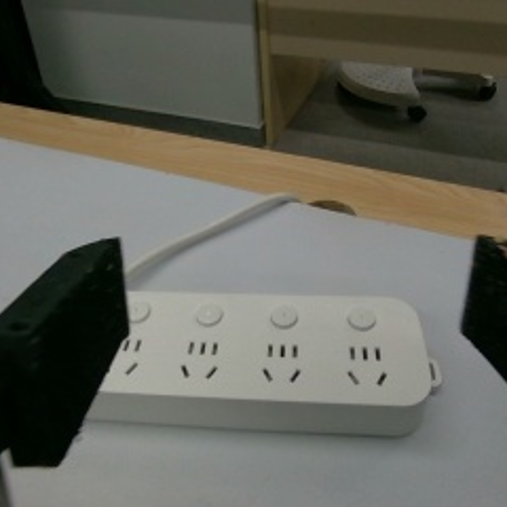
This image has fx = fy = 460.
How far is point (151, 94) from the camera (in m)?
1.544
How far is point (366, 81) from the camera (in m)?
1.713
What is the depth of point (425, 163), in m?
1.454
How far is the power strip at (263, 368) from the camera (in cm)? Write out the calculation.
Actual size ~ 7.5 cm
Edges: (262, 430), (265, 294)
Apparent size = sqrt((265 - 262)**2 + (430 - 294)**2) = 136 px
Distance from the camera = focal length * actual size / apparent size = 460 * 7.5 / 136 = 25.4 cm
